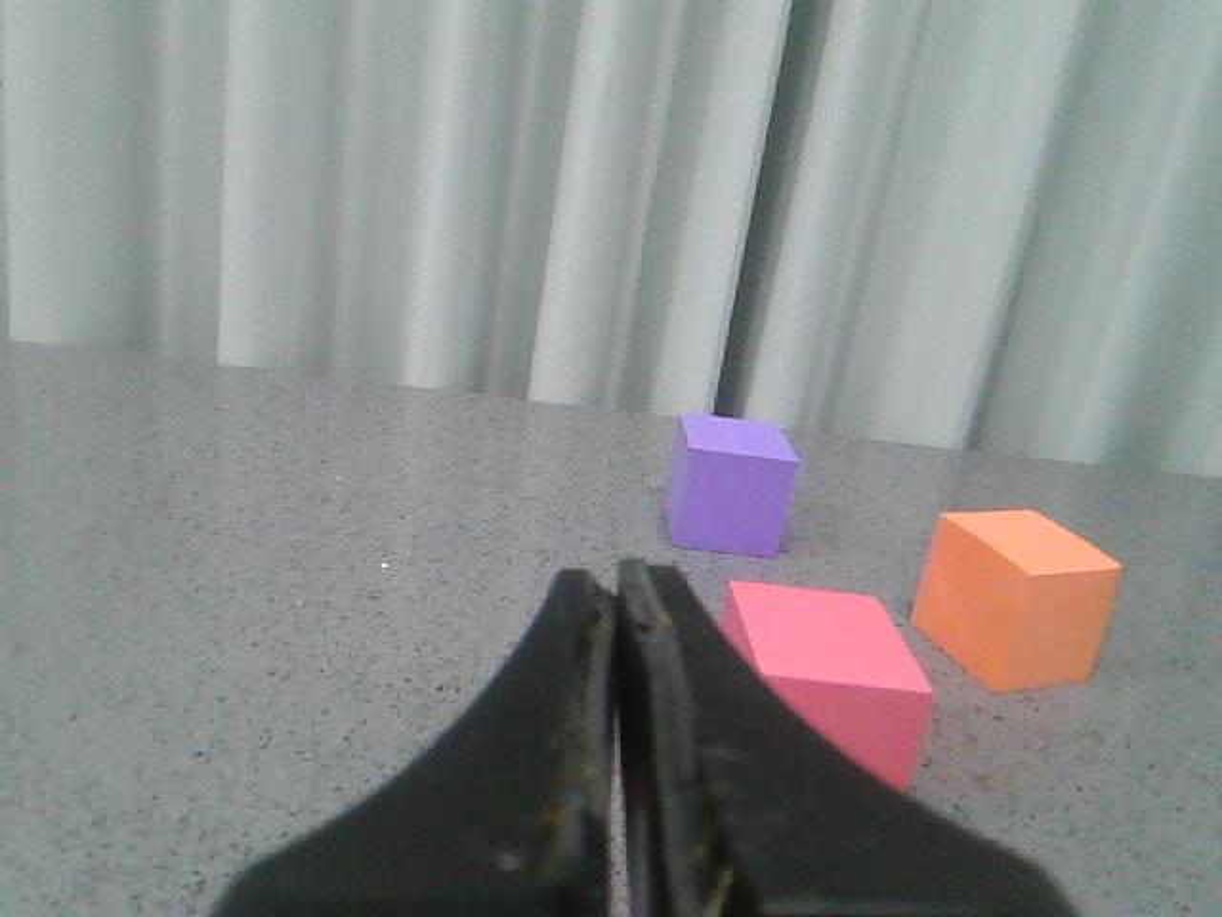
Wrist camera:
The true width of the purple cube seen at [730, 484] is 7 cm.
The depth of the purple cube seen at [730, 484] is 51 cm.
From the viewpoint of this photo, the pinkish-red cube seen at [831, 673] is 31 cm away.
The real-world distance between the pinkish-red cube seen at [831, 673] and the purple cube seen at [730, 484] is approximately 20 cm.
